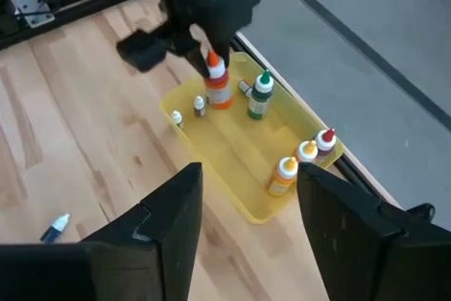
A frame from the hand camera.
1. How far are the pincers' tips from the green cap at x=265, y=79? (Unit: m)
0.397m.
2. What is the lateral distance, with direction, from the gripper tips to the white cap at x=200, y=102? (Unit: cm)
Left: 5.6cm.
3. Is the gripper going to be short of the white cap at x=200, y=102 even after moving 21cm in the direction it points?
Yep.
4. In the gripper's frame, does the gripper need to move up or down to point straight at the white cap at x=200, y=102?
Down.
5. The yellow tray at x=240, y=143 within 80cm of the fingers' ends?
Yep.
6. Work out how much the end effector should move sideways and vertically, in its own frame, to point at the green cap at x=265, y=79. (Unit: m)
Right: 0.050m / down: 0.050m.
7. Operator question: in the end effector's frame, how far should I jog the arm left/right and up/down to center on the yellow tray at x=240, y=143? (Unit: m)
Right: 0.014m / down: 0.169m.
